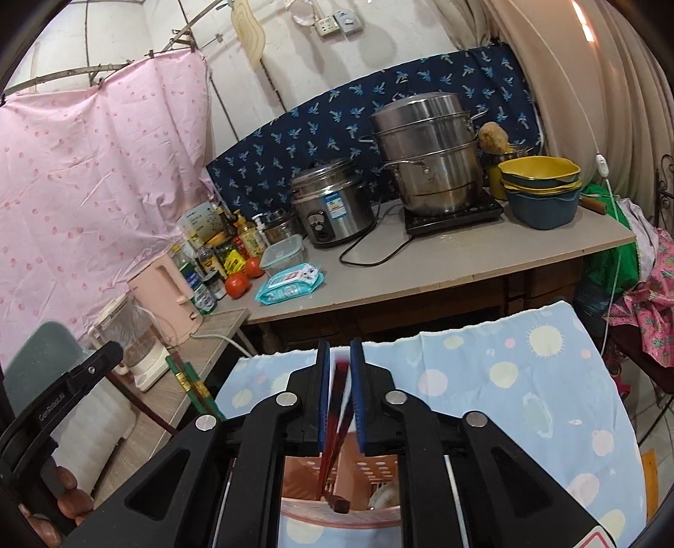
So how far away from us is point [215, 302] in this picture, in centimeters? 84.6 centimeters or so.
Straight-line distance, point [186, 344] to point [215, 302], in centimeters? It comes to 24.0 centimeters.
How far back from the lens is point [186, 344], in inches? 24.8 inches, roughly.
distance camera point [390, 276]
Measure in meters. Around 0.587 meters.
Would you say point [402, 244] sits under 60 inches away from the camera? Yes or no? Yes
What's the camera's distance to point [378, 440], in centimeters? About 6.1 centimeters from the camera.
